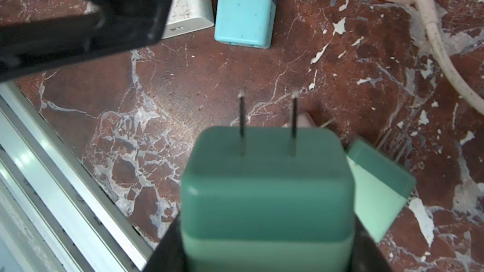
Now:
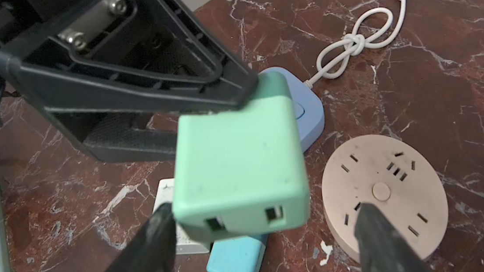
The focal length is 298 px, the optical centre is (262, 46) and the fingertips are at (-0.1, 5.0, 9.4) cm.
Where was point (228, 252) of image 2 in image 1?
[235, 17]
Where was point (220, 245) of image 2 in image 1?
[225, 12]
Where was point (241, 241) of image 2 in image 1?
[248, 3]
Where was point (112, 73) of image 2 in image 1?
out of view
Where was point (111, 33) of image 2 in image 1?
out of view
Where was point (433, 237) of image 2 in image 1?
out of view
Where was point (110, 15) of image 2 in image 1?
out of view
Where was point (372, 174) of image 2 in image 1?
out of view
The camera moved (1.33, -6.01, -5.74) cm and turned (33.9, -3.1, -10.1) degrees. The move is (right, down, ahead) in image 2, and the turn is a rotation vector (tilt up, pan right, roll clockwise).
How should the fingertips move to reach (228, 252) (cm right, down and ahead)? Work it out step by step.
Match in image 1: (235, 17)
Lens distortion: small, but non-square pixels can throw off triangulation
Depth ~ 25.1 cm
Right of the camera ~ -2.9 cm
Down from the camera ~ 16.2 cm
From the fingertips = (right, down, depth) - fingertips = (-2.9, 16.2, 25.1) - (-0.1, 5.0, 9.4) = (-2.8, 11.2, 15.7) cm
Would the fingertips close on that exact spot? no
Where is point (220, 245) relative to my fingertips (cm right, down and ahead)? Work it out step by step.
Match in image 1: (225, 12)
Lens distortion: small, but non-square pixels can throw off triangulation
Depth ~ 25.5 cm
Right of the camera ~ -3.6 cm
Down from the camera ~ 16.0 cm
From the fingertips = (right, down, depth) - fingertips = (-3.6, 16.0, 25.5) - (-0.1, 5.0, 9.4) = (-3.5, 11.0, 16.1) cm
Would the fingertips close on that exact spot? no
